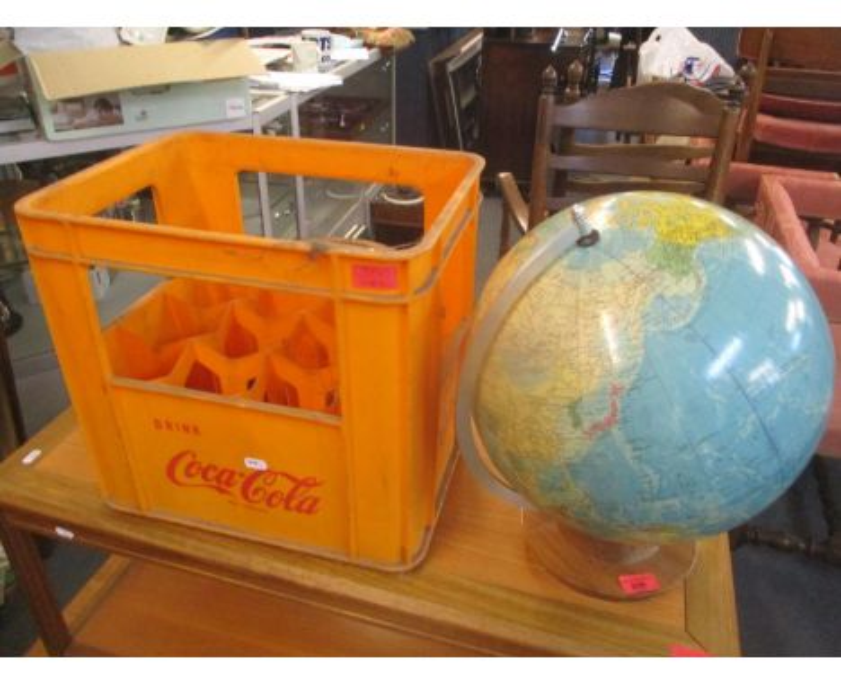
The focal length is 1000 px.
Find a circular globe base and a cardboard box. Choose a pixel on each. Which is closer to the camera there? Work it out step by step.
Circular globe base: pixel (606, 559), depth ≈ 96.1 cm
Cardboard box: pixel (141, 87), depth ≈ 150.2 cm
Depths: 96.1 < 150.2
Closer to the camera: circular globe base
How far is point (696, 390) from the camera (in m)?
0.795
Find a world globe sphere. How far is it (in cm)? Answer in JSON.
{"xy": [646, 369], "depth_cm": 79.5}
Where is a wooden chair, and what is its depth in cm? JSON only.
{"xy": [620, 160], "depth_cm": 181.7}
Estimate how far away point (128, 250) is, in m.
0.871
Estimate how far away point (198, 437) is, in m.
0.954
